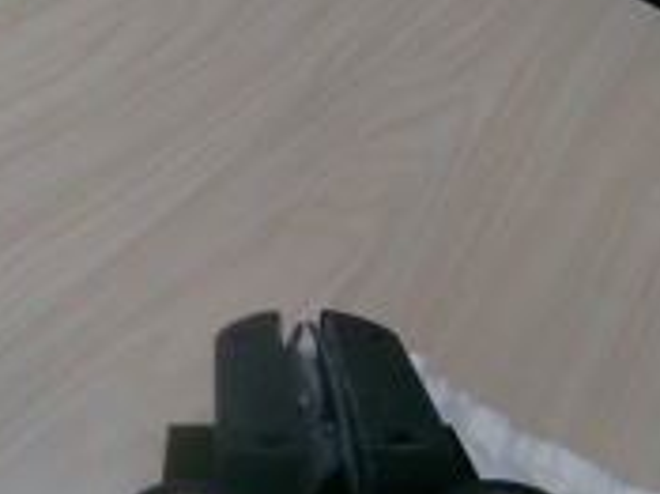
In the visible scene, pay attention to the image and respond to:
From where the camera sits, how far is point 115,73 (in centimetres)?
33.2

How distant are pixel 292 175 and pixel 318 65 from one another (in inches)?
3.09

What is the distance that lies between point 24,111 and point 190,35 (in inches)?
3.67

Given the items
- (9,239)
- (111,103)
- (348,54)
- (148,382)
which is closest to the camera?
(148,382)

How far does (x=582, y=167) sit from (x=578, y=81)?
72mm

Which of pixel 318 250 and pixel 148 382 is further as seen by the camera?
pixel 318 250

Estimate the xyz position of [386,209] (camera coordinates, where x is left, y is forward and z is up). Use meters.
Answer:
(-0.021, 0.325, 0.014)

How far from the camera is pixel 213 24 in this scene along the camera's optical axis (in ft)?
1.238

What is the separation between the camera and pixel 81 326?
24.2 centimetres

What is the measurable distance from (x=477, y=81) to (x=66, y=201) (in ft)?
0.712

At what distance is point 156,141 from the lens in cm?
31.1

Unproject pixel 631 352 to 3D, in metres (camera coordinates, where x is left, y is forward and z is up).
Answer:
(-0.108, 0.311, -0.039)

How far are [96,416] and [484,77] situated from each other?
270mm

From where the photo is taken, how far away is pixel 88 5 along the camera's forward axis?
359mm

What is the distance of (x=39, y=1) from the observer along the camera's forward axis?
349 millimetres

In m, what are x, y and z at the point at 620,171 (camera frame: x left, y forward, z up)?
(-0.129, 0.394, 0.033)

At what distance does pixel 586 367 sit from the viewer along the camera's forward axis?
29.9 centimetres

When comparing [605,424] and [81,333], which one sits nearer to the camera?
[81,333]

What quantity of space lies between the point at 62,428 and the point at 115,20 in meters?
0.204

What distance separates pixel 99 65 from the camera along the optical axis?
33.1 cm

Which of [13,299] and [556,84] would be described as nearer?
[13,299]

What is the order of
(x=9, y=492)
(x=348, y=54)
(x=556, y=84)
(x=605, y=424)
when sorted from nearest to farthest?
(x=9, y=492) < (x=605, y=424) < (x=348, y=54) < (x=556, y=84)

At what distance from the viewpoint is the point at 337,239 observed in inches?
12.01
